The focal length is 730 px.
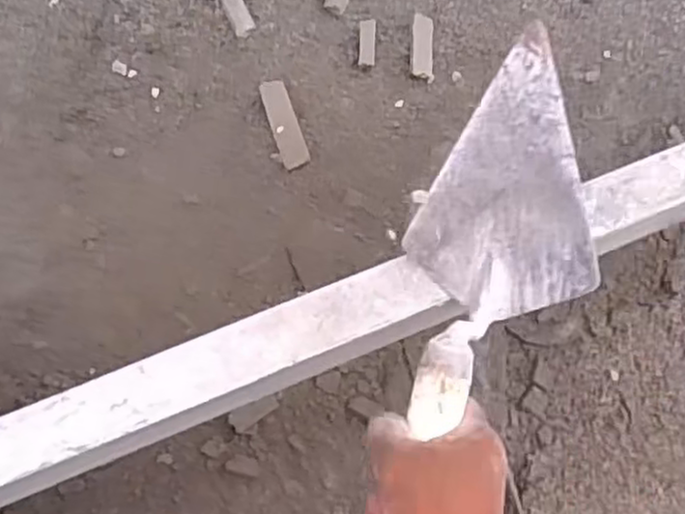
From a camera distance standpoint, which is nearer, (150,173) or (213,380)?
(213,380)

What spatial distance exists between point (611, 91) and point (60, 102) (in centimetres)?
66.0

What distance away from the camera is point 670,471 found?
0.73 metres

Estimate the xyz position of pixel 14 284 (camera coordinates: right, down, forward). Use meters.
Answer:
(-0.344, 0.029, 0.766)

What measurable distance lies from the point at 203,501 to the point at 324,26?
55.8 cm

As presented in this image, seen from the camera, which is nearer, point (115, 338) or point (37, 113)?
point (115, 338)

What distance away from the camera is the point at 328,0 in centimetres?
89.3

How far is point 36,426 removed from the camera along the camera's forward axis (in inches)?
18.71

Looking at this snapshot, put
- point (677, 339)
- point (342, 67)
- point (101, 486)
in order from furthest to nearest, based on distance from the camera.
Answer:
1. point (342, 67)
2. point (677, 339)
3. point (101, 486)

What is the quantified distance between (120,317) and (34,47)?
1.128 ft

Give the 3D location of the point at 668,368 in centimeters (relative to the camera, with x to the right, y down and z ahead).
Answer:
(33.9, 11.6, 77.8)

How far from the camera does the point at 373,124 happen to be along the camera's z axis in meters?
0.85

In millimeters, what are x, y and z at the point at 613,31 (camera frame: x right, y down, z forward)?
(345, -288, 931)

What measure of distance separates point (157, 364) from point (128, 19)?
1.865 feet

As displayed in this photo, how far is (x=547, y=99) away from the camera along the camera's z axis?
46.6cm

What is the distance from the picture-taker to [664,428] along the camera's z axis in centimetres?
75.2

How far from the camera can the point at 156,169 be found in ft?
2.74

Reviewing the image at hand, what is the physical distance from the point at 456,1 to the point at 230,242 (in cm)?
42.7

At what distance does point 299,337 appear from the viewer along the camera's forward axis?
49.6cm

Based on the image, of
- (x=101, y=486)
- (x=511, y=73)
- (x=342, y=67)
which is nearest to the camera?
(x=511, y=73)

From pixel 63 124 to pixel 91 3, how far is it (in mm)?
162

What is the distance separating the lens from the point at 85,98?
85.3 centimetres

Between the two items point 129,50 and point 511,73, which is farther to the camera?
point 129,50
